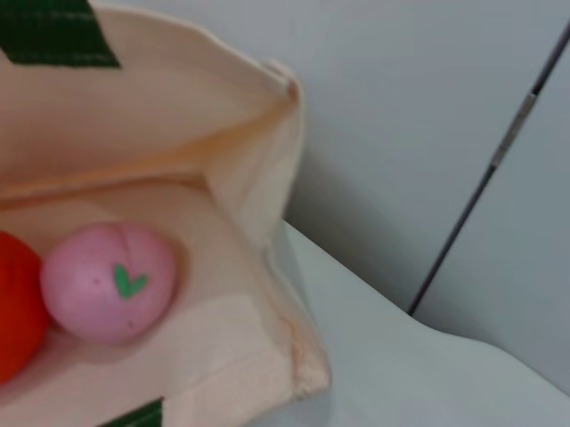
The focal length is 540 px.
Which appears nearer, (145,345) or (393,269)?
(145,345)

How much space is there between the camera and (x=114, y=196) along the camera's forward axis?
0.37 metres

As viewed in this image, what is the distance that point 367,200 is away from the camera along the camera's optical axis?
362mm

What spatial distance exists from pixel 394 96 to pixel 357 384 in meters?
0.17

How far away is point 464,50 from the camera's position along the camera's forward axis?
0.881 feet

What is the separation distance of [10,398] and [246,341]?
125 millimetres

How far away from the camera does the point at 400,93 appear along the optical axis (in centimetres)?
30.5

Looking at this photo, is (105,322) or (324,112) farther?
(324,112)

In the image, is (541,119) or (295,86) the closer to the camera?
(541,119)

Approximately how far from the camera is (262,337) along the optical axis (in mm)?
318

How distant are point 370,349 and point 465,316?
72mm

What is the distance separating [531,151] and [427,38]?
3.06 inches

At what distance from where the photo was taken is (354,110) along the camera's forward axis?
1.092 feet

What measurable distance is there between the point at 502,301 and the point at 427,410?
0.261 ft

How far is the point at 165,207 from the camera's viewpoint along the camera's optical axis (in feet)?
1.21

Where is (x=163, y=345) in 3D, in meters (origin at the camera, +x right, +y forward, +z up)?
(-0.073, 0.309, -0.075)

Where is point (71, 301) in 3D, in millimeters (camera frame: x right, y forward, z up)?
(-109, 270, -43)

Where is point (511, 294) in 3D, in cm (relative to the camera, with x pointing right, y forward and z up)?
(12.9, 31.8, -4.7)

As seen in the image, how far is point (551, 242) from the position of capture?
285mm

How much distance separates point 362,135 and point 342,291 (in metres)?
0.10

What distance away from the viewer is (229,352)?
1.016 ft
